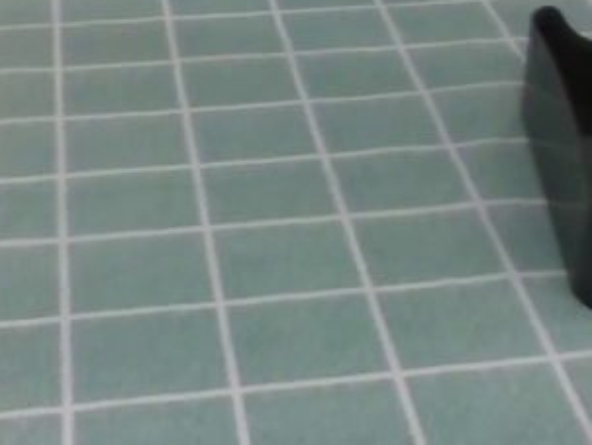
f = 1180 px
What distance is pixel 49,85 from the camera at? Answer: 0.484 m
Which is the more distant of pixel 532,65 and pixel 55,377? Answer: pixel 532,65
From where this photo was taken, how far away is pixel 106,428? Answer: 0.336 m
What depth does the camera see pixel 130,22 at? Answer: 0.527 m
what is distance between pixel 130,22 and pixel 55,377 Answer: 0.219 m
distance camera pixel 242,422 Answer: 0.339 m
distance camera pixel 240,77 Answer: 0.493 m
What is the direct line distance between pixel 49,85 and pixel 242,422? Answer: 0.202 m
